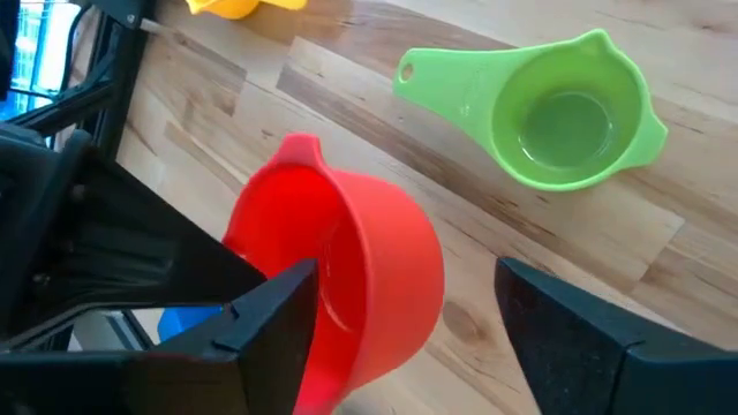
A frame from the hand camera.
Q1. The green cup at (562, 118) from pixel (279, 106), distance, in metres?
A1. Around 0.211 metres

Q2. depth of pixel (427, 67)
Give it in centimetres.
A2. Around 20.9 centimetres

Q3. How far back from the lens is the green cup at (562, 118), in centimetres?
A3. Around 19.3 centimetres

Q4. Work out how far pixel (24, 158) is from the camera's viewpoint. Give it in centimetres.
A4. Around 9.7 centimetres

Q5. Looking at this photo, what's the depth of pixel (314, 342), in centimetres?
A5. Around 14.6 centimetres

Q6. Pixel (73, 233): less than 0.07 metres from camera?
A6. No

